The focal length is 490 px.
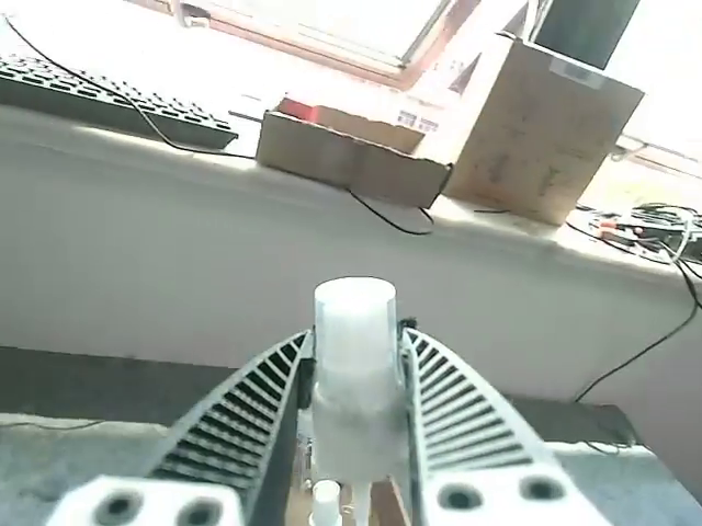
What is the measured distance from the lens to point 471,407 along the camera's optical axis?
0.099m

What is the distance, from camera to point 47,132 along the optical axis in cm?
43.7

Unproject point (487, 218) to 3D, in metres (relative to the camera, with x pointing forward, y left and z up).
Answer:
(0.584, -0.162, 0.051)

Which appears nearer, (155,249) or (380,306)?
(380,306)

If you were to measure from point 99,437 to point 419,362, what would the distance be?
1.388ft

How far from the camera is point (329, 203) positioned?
524 mm

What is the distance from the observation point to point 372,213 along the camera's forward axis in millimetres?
538

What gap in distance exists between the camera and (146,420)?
0.468 meters

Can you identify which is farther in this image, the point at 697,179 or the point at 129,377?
the point at 697,179

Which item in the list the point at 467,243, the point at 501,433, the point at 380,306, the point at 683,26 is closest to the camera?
the point at 501,433

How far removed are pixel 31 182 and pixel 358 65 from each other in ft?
2.014

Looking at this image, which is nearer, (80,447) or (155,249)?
(80,447)

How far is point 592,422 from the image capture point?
0.669 meters

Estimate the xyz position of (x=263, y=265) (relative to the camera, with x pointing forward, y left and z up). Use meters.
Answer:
(0.552, 0.097, -0.004)

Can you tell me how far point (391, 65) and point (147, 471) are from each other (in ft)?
3.039

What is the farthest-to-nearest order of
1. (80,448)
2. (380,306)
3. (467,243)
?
1. (467,243)
2. (80,448)
3. (380,306)

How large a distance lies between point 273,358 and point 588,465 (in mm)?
604

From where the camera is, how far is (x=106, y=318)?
1.810ft

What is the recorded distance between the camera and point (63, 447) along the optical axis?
1.384ft

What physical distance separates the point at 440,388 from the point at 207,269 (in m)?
0.470

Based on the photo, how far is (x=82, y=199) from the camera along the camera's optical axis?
476 mm

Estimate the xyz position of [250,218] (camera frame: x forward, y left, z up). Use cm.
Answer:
(51.8, 10.4, 4.5)

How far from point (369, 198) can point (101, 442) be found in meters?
0.341
